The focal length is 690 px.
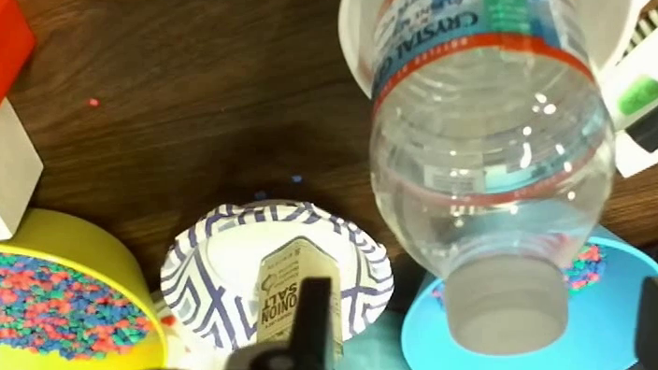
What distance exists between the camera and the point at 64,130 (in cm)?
41.7

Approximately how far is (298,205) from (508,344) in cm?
27.2

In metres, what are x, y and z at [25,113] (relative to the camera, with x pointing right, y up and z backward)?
(-0.175, 0.041, -0.409)

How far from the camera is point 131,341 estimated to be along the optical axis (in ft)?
1.623

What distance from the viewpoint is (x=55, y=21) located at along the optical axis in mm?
370

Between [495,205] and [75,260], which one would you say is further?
[75,260]

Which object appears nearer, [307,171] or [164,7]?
[164,7]

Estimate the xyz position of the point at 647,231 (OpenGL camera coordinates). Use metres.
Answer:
(0.230, -0.033, -0.484)

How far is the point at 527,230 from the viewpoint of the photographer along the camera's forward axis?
0.507ft

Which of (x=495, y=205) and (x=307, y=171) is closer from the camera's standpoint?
(x=495, y=205)

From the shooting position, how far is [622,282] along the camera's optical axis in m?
0.466

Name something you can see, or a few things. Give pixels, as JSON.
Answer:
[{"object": "Crystal-labelled water bottle", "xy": [491, 140]}]

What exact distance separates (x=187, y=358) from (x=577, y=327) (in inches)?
12.00

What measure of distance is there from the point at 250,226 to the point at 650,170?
0.266 m

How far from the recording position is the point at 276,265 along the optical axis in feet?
1.504

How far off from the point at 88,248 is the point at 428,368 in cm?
24.2

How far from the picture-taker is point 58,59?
385mm

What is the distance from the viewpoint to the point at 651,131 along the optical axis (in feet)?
1.116
